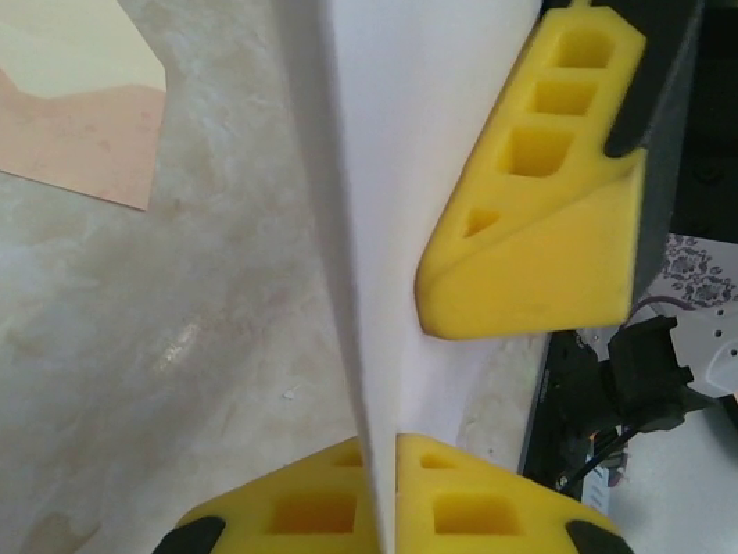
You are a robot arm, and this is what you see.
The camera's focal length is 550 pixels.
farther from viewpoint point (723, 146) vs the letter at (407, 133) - point (723, 146)
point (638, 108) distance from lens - 8 cm
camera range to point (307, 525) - 8 cm
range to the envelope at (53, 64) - 37 cm
